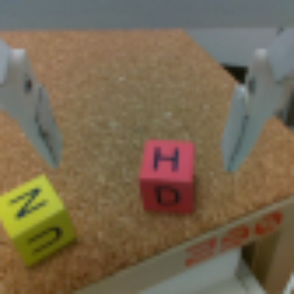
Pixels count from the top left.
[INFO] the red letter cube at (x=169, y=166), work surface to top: 1.4 inches
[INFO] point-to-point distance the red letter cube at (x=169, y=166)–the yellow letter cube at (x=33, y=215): 3.6 inches
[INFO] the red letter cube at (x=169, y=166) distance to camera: 9.6 inches
